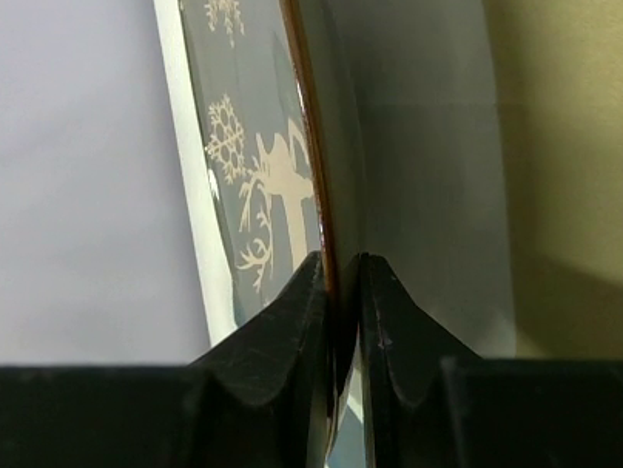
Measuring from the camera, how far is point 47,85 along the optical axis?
71.2cm

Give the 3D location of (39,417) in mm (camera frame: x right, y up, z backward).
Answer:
(-14, -10, -34)

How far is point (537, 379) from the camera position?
3.3cm

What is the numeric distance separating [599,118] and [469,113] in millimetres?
38

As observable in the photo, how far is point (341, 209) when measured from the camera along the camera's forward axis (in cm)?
11.7

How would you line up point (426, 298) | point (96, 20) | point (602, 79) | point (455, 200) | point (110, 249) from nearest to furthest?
point (602, 79)
point (455, 200)
point (426, 298)
point (96, 20)
point (110, 249)

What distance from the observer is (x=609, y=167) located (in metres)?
0.10

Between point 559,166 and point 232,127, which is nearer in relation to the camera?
point 559,166

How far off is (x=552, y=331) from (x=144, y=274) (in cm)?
72.9

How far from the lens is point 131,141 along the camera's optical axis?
75.9 cm

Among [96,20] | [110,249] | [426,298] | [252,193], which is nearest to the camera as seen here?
[426,298]

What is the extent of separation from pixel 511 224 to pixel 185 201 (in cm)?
69.9

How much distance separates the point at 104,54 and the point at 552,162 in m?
0.71

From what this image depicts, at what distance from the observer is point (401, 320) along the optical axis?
98 millimetres

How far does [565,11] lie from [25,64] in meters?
0.72

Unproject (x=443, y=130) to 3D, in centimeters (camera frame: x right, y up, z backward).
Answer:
(3.3, 2.6, -14.8)

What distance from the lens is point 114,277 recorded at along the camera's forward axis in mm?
792

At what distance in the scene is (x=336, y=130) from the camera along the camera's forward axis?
0.387 ft

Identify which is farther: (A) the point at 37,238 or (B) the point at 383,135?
(A) the point at 37,238

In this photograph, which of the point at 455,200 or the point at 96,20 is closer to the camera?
the point at 455,200

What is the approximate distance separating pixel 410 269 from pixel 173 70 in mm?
562

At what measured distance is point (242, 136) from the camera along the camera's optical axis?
0.25 meters

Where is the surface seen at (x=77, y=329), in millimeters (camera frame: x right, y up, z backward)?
(-293, -119, -792)
